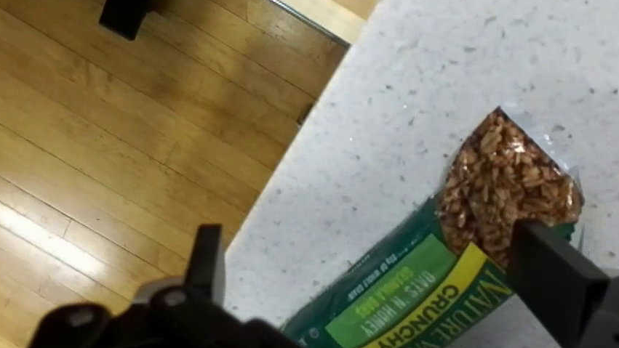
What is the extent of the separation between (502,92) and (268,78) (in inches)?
34.97

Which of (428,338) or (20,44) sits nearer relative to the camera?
(428,338)

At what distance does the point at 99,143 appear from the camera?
44.07 inches

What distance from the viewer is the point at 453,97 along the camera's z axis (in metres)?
0.186

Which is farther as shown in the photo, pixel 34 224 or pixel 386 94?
pixel 34 224

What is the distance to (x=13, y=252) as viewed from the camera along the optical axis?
1222 mm

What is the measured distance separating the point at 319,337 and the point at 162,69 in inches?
37.65

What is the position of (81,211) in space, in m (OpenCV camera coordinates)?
(-0.521, 0.085, 1.171)

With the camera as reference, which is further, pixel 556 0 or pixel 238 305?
pixel 238 305

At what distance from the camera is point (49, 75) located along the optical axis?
3.556 feet

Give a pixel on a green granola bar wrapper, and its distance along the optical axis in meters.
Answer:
(415,296), 0.183 meters

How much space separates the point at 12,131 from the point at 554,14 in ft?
3.951

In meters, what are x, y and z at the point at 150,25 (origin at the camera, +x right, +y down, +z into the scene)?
(-0.315, -0.295, 1.035)

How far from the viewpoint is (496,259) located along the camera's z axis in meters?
0.177

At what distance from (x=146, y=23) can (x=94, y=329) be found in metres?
1.032

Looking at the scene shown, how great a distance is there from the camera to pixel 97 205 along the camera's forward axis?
1163 millimetres

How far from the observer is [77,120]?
1108 mm

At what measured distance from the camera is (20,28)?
3.475 ft
